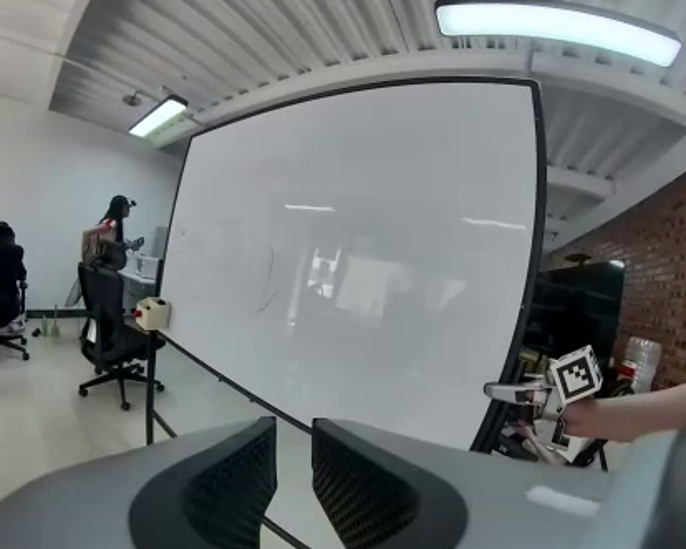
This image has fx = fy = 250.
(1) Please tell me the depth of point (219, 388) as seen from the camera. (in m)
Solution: 1.893 meters
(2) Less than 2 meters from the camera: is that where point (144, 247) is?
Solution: No
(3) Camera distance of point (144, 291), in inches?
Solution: 108.5 inches
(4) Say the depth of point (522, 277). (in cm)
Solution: 43.4 centimeters
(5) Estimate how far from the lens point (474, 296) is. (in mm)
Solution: 465 millimeters
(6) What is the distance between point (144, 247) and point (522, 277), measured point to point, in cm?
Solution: 414.7 centimeters
